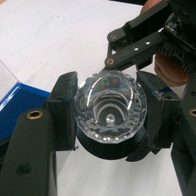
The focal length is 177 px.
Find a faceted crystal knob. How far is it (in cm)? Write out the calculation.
Position in the image: (110, 107)
Edge pixels: (111, 70), (111, 144)
Size in the image = 144 - 70 = 74 px
Real size ~ 3.9 cm
Distance = focal length * real size / size in the image = 177 * 3.9 / 74 = 9.3 cm
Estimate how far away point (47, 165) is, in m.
0.053
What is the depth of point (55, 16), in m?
0.409
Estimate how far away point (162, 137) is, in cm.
8.7
